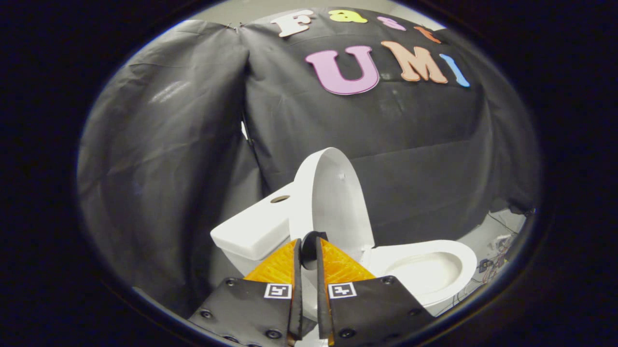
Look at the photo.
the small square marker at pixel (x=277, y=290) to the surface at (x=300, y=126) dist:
64.4 centimeters.
